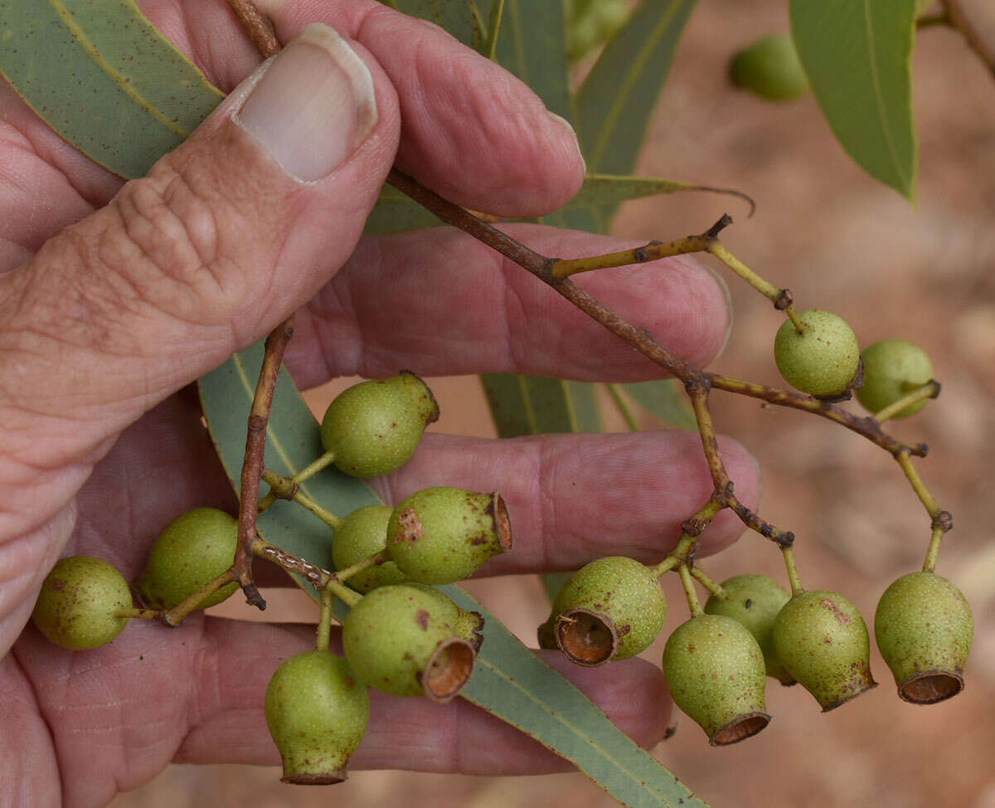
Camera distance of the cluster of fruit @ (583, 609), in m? 0.186 metres
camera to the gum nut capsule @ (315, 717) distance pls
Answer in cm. 17.4 centimetres
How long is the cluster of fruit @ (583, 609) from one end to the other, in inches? 4.4 inches
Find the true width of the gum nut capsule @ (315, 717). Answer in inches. 0.5 inches
